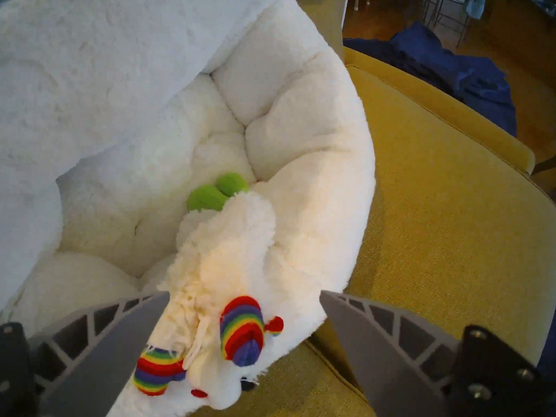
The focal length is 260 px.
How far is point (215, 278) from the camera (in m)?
0.16
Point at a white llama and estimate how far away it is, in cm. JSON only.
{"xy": [227, 265], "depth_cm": 16.2}
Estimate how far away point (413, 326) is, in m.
0.07
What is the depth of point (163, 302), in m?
0.11
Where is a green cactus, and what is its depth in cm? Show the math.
Pixel: (216, 194)
Edges: (188, 209), (245, 180)
Apparent span = sqrt((245 - 188)^2 + (209 - 180)^2) = 64 px
Actual span ≈ 7.2 cm
Distance from the camera = focal length * actual span / apparent span = 260 * 7.2 / 64 = 29.2 cm
